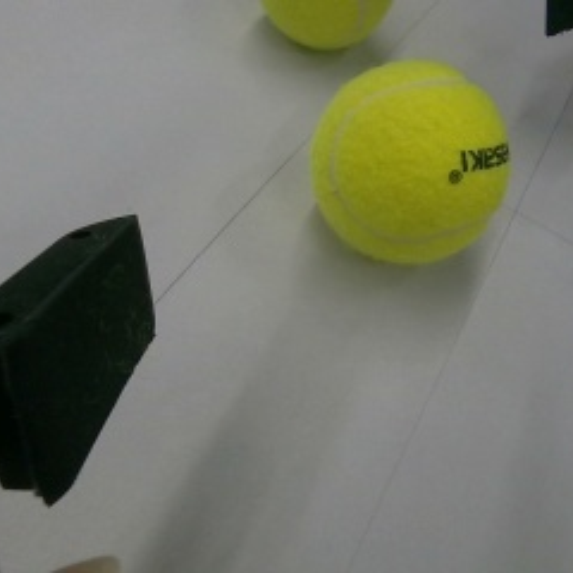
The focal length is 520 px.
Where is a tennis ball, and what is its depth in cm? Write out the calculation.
Location: (409, 161)
Endpoints: (410, 63), (410, 263)
Size in pixels = 263 − 63 = 200 px
Real size ≈ 6.1 cm
Distance = focal length × real size ÷ size in pixels = 520 × 6.1 ÷ 200 = 15.9 cm
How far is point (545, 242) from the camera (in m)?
0.220
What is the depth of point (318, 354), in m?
0.169
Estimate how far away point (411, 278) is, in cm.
19.4
